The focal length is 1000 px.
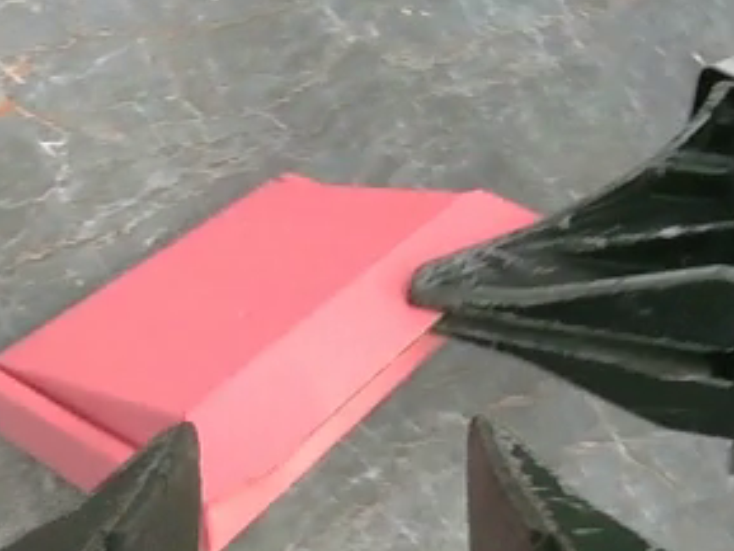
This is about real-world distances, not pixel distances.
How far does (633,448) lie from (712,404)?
0.172m

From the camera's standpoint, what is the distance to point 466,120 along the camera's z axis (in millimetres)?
433

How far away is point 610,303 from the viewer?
9.21 inches

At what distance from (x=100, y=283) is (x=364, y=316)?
4.17 inches

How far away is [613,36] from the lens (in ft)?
1.701

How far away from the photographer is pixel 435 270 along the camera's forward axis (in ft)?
0.821

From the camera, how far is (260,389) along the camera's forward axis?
221mm

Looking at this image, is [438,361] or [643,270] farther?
[438,361]

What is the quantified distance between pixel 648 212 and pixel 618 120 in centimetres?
24.0

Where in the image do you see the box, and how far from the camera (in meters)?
(229, 333), 0.239 meters

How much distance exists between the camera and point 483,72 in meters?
0.452

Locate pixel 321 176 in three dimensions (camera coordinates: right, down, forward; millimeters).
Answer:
(-17, -37, 375)

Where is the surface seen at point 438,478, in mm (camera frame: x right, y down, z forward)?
(25, 72, 349)

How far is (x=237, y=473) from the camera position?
210 mm

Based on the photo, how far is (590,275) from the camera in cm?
24.9

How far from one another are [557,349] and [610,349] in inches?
0.50

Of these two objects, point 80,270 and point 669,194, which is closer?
point 669,194
